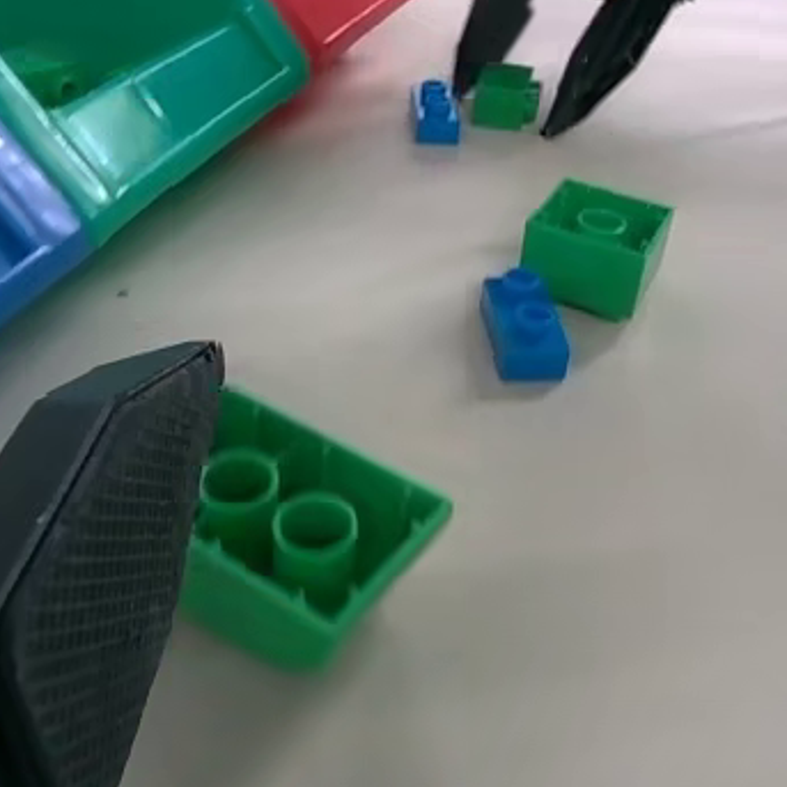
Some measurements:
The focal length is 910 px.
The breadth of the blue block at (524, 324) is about 1.7 centimetres.
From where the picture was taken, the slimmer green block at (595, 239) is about 23.6 centimetres away.
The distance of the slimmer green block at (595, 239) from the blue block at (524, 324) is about 3.8 centimetres.
